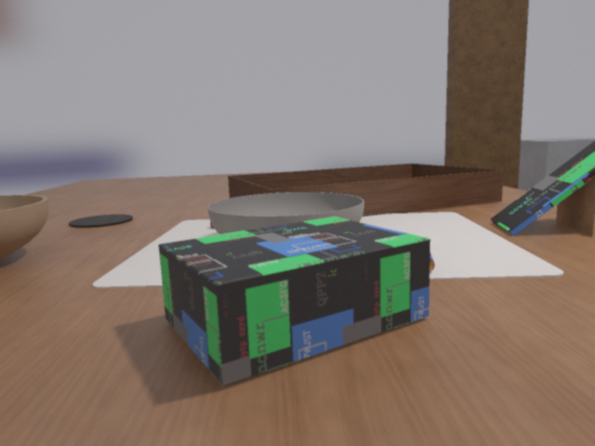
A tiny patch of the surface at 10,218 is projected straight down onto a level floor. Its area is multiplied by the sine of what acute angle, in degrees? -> 5 degrees.
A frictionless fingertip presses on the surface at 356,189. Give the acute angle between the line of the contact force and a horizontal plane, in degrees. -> 0 degrees.
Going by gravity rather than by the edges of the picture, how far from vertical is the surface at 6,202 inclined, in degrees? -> 5 degrees.
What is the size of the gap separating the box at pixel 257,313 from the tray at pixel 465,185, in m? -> 0.228 m.
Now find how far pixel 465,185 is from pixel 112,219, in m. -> 0.533 m.
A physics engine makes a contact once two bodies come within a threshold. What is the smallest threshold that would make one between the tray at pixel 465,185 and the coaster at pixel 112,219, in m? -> 0.165 m.
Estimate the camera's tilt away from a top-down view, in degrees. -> 79 degrees.
